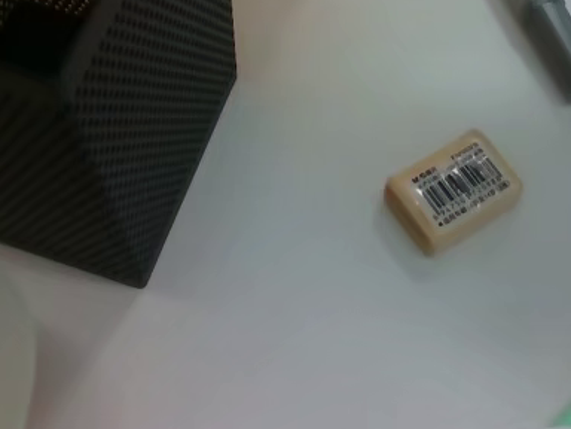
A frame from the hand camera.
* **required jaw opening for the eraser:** 2 cm
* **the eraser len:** 3 cm
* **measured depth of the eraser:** 25 cm
